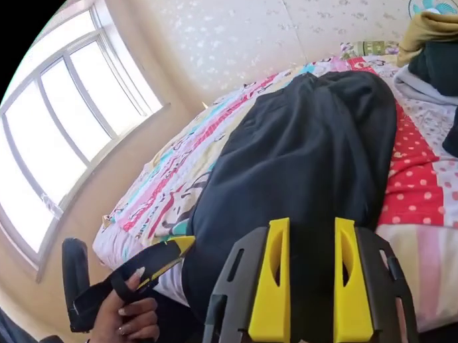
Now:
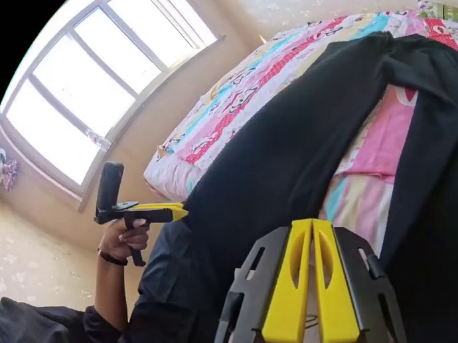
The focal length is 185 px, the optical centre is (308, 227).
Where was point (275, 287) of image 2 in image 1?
moved
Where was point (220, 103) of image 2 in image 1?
[160, 170]
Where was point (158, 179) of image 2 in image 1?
[103, 251]
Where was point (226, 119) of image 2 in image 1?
[161, 184]
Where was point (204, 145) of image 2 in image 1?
[139, 212]
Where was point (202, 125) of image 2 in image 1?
[142, 192]
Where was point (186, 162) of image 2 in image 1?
[123, 231]
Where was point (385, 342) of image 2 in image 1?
on the gripper
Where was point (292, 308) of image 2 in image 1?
moved
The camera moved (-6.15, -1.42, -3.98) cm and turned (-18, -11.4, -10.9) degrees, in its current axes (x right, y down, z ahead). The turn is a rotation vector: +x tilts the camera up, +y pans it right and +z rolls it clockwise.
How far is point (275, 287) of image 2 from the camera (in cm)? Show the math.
Match in image 1: it moved, so can't triangulate
Estimated depth: about 7.7 cm
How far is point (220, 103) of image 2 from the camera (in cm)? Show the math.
Match in image 1: (160, 170)
Lens distortion: too large to triangulate
Estimated depth: about 67.9 cm
